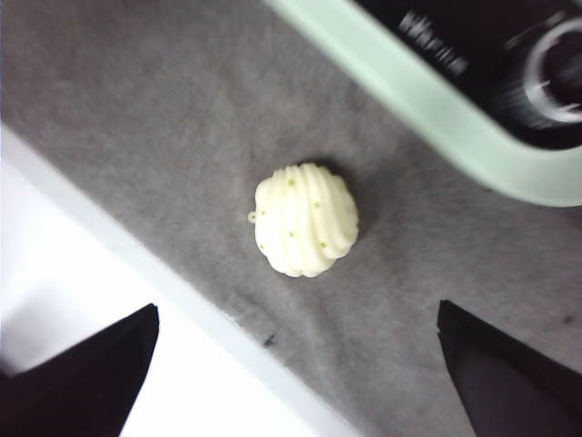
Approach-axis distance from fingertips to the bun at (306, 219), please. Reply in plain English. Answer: Only counting the approach direction, the bun at (306, 219) is forward of the fingertip plane by 3.1 in.
